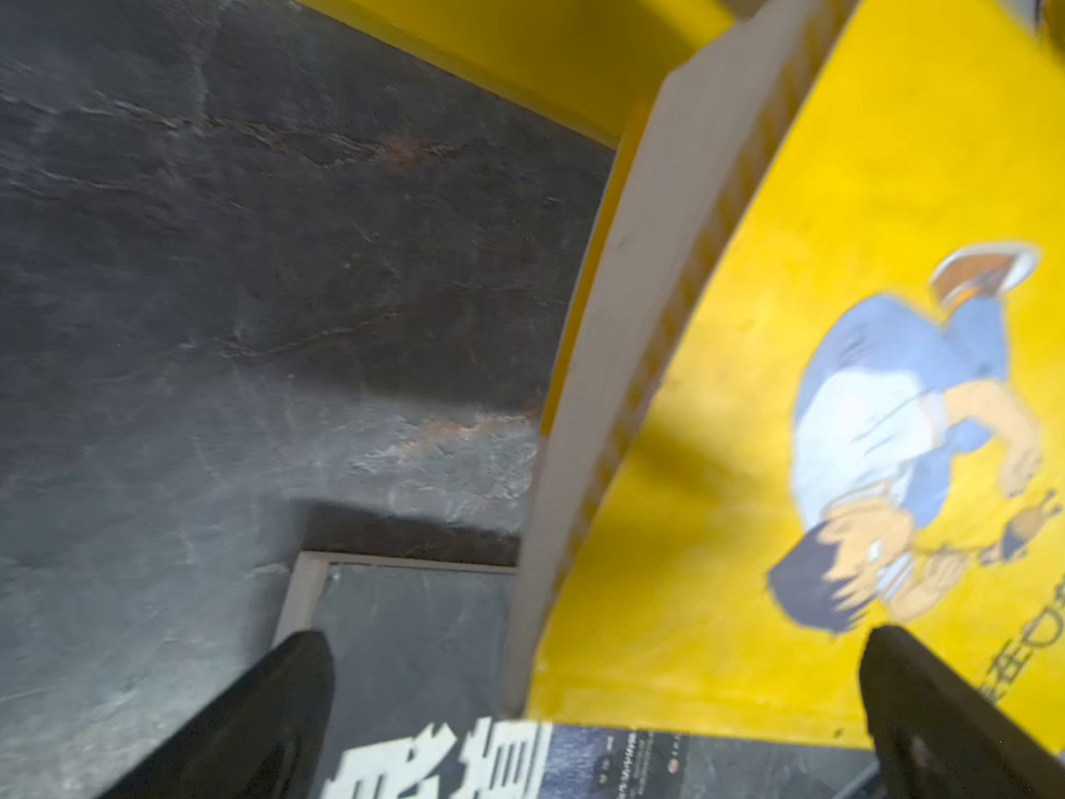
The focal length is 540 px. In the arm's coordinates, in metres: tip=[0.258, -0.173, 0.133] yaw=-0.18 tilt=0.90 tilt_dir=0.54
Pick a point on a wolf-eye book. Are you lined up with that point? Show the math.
Wolf-eye book: at (443, 788)
Going straight down, the gripper lands at: (552, 653)
Offset right in the picture ≈ 0.033 m, after correcting for the viewing angle (in raw pixels, the point is left of the landing spot)
Offset up in the picture ≈ -0.080 m
Picture right, in the arm's axes = (cos(yaw), sin(yaw)) = (cos(-0.18), sin(-0.18)) = (0.984, -0.179)
Picture up, in the arm's axes = (-sin(yaw), cos(yaw)) = (0.179, 0.984)
Move = offset right × picture right + offset up × picture up = 0.033 × (0.984, -0.179) + (-0.080) × (0.179, 0.984) = (0.018, -0.085) m
Goal = tip + move = (0.258, -0.173) + (0.018, -0.085) = (0.276, -0.258) m
Distance to move = √(0.018² + (-0.085)²) = 0.087 m
Lined up (within 0.02 m)? 0.087 ≥ 0.02, so no
